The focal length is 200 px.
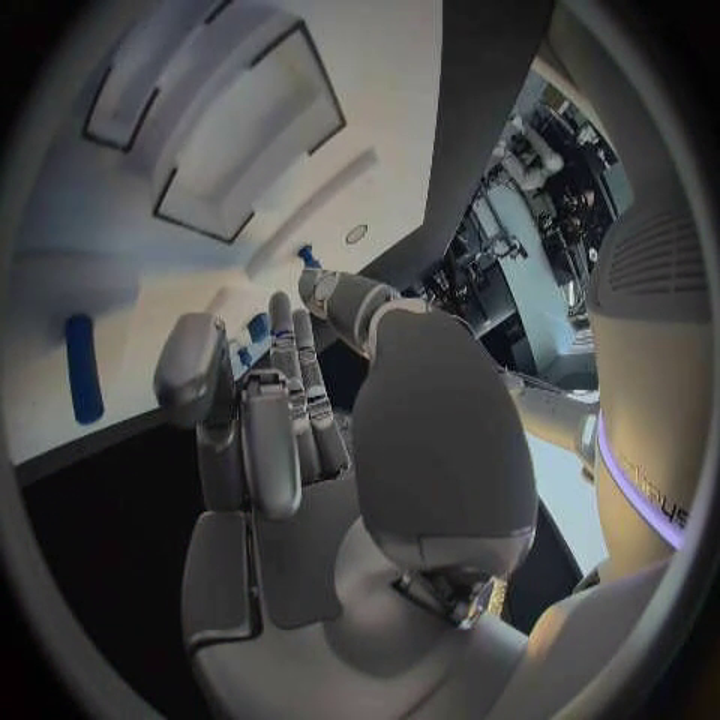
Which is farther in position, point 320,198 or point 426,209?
point 426,209

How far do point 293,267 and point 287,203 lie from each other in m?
0.059

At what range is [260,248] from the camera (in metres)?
0.119

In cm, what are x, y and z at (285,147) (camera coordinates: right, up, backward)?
(-2.7, 6.7, -6.0)

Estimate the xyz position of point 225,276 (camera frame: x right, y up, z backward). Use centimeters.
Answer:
(-8.8, 4.5, -11.7)

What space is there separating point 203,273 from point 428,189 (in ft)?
0.685

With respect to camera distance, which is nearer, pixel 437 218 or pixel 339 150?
pixel 339 150

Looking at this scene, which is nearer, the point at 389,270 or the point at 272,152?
the point at 272,152

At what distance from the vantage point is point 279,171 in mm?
68

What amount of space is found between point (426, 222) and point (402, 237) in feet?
0.140

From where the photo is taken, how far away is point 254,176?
0.064 meters

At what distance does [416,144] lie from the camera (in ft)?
0.355

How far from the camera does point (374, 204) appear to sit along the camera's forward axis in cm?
14.9

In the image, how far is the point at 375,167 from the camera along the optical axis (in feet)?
0.367

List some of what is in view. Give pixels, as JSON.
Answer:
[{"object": "blue peg", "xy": [83, 368]}]

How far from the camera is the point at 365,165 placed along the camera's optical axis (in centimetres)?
10.6

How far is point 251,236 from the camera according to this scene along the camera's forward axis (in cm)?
10.4

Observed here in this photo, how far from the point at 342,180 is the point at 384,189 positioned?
4.9 centimetres
